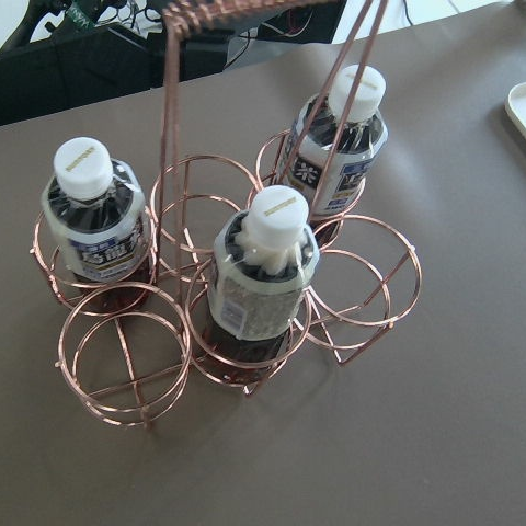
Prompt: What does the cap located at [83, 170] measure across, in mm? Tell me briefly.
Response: 31mm, roughly.

